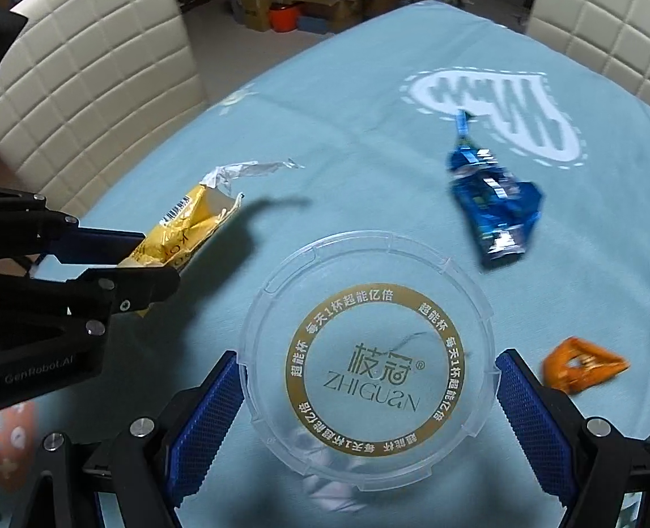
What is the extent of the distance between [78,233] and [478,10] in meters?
3.070

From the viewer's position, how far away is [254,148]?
252 mm

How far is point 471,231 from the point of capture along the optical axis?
0.198m

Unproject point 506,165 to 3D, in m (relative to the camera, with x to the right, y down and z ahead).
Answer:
(0.130, -0.073, 0.222)

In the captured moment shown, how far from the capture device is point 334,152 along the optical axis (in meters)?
0.240

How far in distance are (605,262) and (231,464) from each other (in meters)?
0.256

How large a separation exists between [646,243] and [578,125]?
0.132 meters

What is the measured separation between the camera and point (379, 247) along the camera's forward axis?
109 mm

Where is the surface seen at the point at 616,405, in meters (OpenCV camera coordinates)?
(0.163, 0.082, 0.134)

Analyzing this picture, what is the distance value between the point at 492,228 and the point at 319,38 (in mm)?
2181

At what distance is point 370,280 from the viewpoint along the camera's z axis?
0.107m

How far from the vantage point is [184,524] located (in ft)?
0.441

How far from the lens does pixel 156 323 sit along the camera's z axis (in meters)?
0.191

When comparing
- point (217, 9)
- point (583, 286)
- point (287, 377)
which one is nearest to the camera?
point (287, 377)

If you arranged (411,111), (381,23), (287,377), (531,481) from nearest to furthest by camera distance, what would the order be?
1. (287,377)
2. (531,481)
3. (411,111)
4. (381,23)

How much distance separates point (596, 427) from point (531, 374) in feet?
0.099

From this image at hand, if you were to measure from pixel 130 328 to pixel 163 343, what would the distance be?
0.029 m

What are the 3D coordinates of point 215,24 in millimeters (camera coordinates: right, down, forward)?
(-948, -1898, 2226)

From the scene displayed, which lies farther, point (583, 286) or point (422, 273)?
point (583, 286)

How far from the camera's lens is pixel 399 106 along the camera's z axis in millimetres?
261

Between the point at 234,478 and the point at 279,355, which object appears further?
the point at 234,478

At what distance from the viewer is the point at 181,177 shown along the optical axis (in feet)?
0.812

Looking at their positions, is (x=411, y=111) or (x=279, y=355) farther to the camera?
(x=411, y=111)
